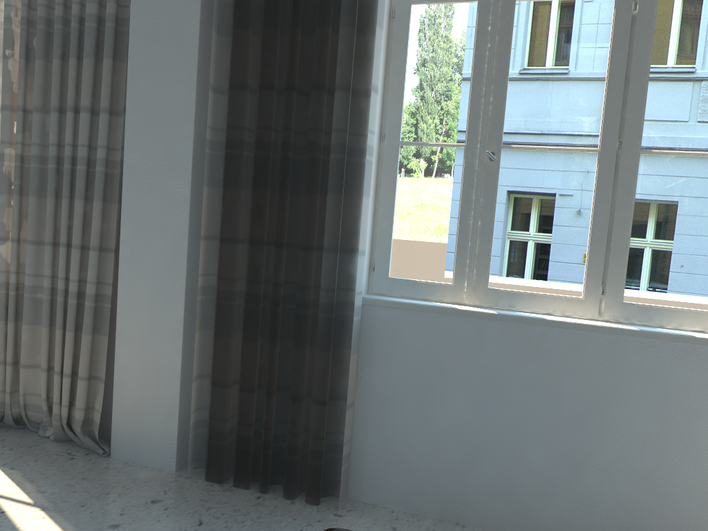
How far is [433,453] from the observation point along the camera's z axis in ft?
8.63

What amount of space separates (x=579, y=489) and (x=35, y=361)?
270 cm

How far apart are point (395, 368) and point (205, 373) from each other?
924 millimetres

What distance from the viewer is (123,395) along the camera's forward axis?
2.97 metres

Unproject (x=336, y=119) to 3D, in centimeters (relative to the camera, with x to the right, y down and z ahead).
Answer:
(-7, -64, 254)

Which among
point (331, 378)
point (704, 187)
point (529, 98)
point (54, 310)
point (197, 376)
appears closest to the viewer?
point (704, 187)

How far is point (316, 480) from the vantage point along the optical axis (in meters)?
2.66

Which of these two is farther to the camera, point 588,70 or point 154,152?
point 154,152

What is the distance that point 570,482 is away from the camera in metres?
2.46

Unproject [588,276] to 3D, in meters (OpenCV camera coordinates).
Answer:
(0.95, 0.01, 2.49)

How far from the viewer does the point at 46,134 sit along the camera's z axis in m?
3.11

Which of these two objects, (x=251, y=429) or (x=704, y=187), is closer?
(x=704, y=187)

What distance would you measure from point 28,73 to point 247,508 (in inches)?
94.8

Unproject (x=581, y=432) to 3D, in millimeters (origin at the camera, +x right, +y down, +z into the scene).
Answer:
(906, 633, 2437)

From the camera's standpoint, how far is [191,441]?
113 inches

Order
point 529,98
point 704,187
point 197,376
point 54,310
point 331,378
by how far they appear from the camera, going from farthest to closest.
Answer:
point 54,310 → point 197,376 → point 331,378 → point 529,98 → point 704,187

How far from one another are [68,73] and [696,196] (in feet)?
9.58

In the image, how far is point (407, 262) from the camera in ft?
8.94

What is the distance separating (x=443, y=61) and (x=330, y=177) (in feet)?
2.30

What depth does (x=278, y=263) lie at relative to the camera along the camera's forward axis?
2660 millimetres

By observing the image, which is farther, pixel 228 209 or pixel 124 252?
pixel 124 252

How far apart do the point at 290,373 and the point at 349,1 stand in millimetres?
1616

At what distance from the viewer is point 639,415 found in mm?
2367
